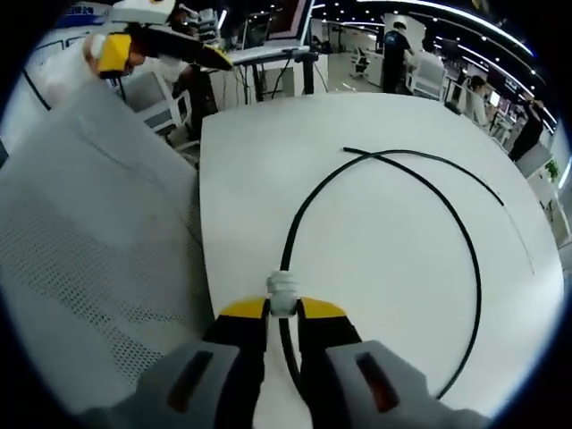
What distance is the gland from the camera at?
[A] 6.8 cm
[B] 11.7 cm
[C] 20.2 cm
B
How wide is the gland where the fingers would close on it?
[A] 6.7 cm
[B] 3.5 cm
[C] 1.8 cm
C
